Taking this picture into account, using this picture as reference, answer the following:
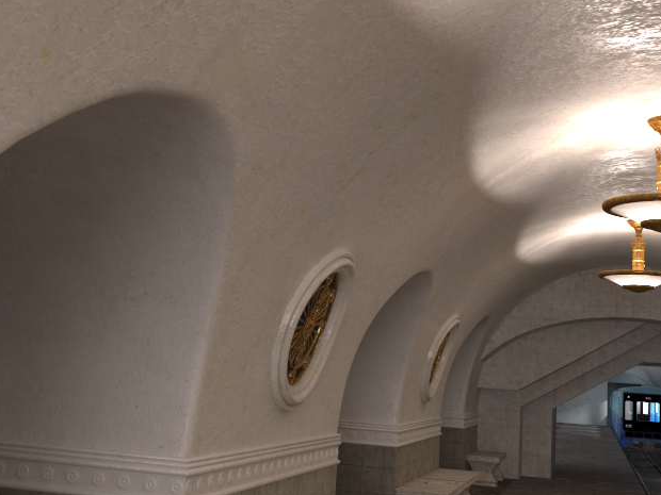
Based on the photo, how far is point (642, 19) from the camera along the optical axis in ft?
18.6

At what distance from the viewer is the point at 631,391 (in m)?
38.1

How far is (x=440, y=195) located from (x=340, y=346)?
1.53m

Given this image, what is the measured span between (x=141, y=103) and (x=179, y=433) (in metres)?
2.06

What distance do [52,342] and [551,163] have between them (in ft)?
16.6

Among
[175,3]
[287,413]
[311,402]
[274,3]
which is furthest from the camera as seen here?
[311,402]

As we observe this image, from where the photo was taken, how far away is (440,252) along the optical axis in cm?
955

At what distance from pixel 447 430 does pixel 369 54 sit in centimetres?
1279

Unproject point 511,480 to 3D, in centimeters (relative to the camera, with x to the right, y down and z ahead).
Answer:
(342, 441, 1813)

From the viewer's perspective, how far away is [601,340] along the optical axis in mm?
17711

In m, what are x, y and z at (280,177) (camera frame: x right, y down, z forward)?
(-0.27, -0.39, 5.19)

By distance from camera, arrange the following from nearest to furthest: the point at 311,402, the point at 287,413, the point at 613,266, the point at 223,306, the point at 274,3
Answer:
the point at 274,3, the point at 223,306, the point at 287,413, the point at 311,402, the point at 613,266

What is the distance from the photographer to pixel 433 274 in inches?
394

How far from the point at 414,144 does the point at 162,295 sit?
83.0 inches

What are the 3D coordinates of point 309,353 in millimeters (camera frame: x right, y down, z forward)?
(-161, 825, 7397)

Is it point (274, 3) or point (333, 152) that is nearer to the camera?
point (274, 3)

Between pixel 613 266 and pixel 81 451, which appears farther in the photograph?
pixel 613 266

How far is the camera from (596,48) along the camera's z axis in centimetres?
608

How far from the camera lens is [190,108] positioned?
4125mm

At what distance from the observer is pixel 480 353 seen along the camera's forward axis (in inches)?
672

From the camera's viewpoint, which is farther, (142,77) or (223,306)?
(223,306)

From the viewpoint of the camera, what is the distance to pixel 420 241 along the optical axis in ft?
28.2

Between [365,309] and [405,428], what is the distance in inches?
141
